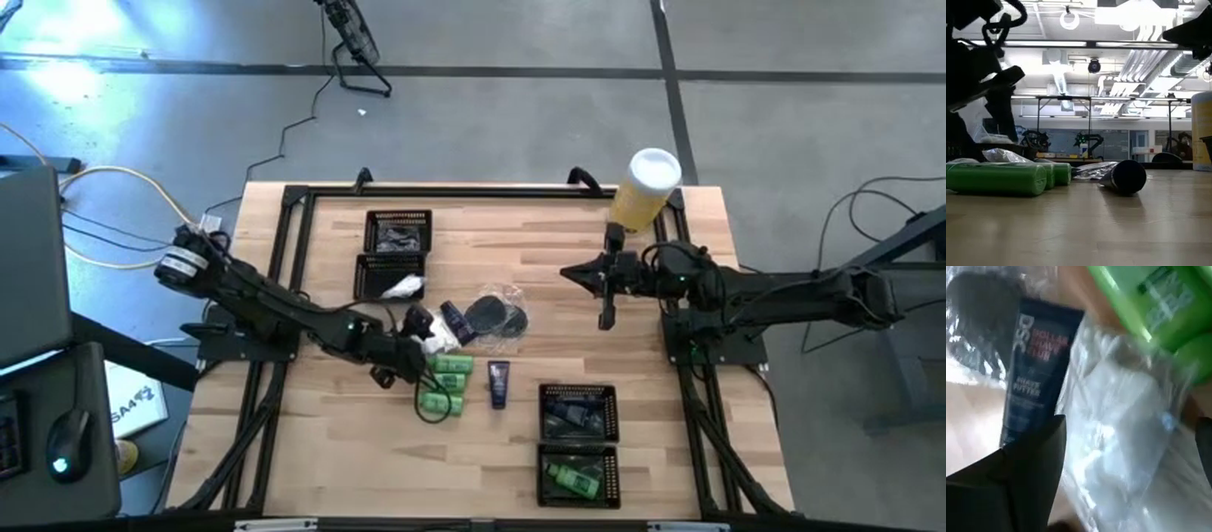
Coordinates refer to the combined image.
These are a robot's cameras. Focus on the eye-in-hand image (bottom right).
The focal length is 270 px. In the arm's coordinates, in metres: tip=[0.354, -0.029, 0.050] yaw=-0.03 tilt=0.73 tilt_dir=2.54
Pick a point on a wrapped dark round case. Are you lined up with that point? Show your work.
Wrapped dark round case: at (974, 299)
Where the gripper would land if lowered straight down: (1139, 432)
Error right in the image ≈ -0.136 m
Error up in the image ≈ 0.085 m
Image right, in the arm's axes = (cos(yaw), sin(yaw)) = (cos(-0.03), sin(-0.03)) = (1.000, -0.030)
Image up, in the arm's axes = (-sin(yaw), cos(yaw)) = (0.030, 1.000)
Move = error right × image right + error up × image up = -0.136 × (1.000, -0.030) + 0.085 × (0.030, 1.000) = (-0.133, 0.089) m
New position = tip + move = (0.354, -0.029) + (-0.133, 0.089) = (0.221, 0.060) m
Distance to move = √((-0.133)² + 0.089²) = 0.160 m
Lined up (within 0.02 m)? 0.160 ≥ 0.02, so no
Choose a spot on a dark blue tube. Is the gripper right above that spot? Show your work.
Dark blue tube: at (1034, 360)
Where the gripper would land if lowered straight down: (1139, 432)
Error right in the image ≈ -0.080 m
Error up in the image ≈ 0.038 m
Image right, in the arm's axes = (cos(yaw), sin(yaw)) = (cos(-0.03), sin(-0.03)) = (1.000, -0.030)
Image up, in the arm's axes = (-sin(yaw), cos(yaw)) = (0.030, 1.000)
Move = error right × image right + error up × image up = -0.080 × (1.000, -0.030) + 0.038 × (0.030, 1.000) = (-0.079, 0.040) m
New position = tip + move = (0.354, -0.029) + (-0.079, 0.040) = (0.275, 0.011) m
Distance to move = √((-0.079)² + 0.040²) = 0.089 m
Lined up (within 0.02 m)? 0.089 ≥ 0.02, so no
